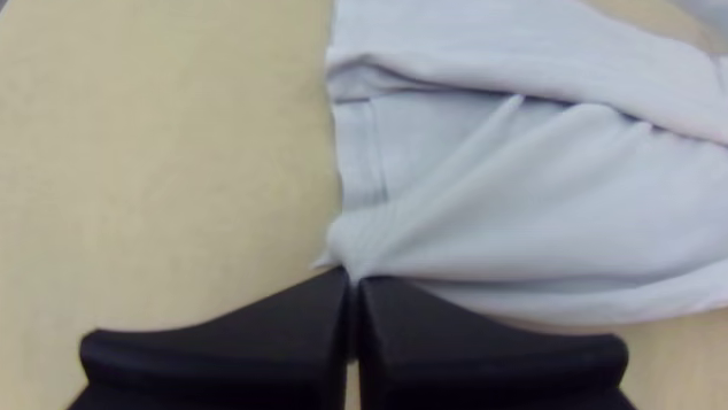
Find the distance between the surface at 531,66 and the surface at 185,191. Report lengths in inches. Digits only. 9.7
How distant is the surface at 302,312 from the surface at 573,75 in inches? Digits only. 11.3
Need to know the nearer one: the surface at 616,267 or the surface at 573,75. surface at 616,267
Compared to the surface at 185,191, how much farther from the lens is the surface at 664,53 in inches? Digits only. 4.7
